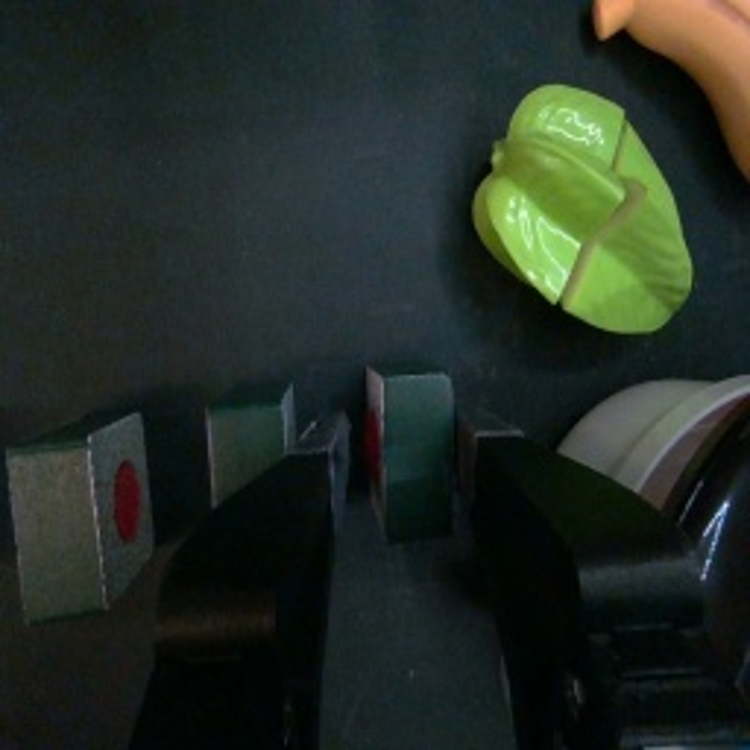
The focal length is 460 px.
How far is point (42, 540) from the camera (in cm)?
12.9
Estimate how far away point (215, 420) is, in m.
0.133
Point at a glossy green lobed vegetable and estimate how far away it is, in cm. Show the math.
Pixel: (575, 203)
Endpoints: (500, 141), (689, 283)
Size in pixels = sqrt((689 - 500)**2 + (283 - 141)**2) = 236 px
True size ~ 7.2 cm
Depth = focal length * true size / size in pixels = 460 * 7.2 / 236 = 14.0 cm
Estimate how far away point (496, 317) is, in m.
0.175
